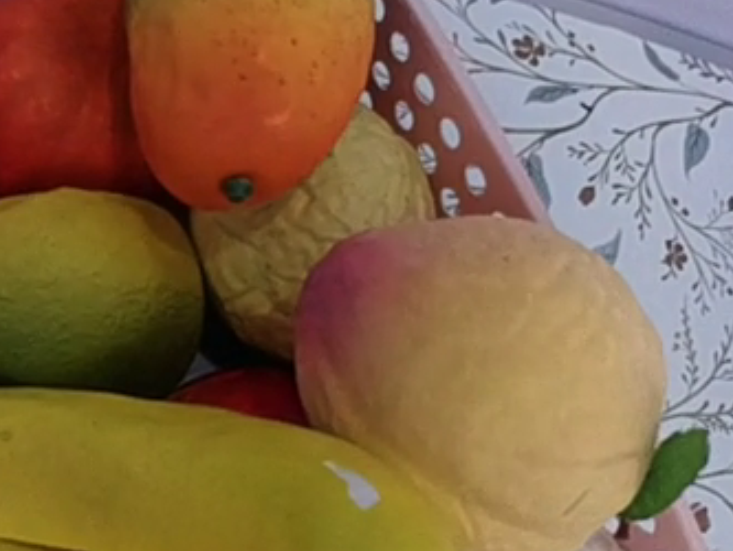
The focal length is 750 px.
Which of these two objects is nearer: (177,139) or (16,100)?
(177,139)

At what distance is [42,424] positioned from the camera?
0.14 meters

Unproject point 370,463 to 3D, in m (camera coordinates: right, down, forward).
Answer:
(0.001, 0.032, 0.124)

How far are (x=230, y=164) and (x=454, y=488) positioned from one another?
79mm

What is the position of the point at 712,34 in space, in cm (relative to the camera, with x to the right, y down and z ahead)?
(18.9, -13.5, 37.1)

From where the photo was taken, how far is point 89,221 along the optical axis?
0.553ft

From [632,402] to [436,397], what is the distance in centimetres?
3.7

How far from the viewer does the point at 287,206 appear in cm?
18.3

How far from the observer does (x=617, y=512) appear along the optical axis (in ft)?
0.45

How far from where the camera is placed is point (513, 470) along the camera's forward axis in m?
0.13

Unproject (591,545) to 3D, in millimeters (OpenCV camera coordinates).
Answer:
(59, 70, 182)

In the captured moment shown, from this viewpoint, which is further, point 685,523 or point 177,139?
point 685,523

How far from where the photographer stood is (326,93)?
0.508ft

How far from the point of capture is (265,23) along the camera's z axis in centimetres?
14.8

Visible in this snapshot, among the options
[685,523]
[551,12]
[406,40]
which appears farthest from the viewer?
[551,12]

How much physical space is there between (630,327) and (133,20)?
4.87 inches

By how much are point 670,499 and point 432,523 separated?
0.172ft

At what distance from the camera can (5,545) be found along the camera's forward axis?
143 mm

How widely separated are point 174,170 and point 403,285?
0.06 m

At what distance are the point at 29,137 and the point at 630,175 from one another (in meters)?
0.24

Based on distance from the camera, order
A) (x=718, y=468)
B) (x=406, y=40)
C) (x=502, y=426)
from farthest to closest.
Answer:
(x=718, y=468) → (x=406, y=40) → (x=502, y=426)

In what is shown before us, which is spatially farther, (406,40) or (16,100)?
(406,40)

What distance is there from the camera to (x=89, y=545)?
0.445 feet
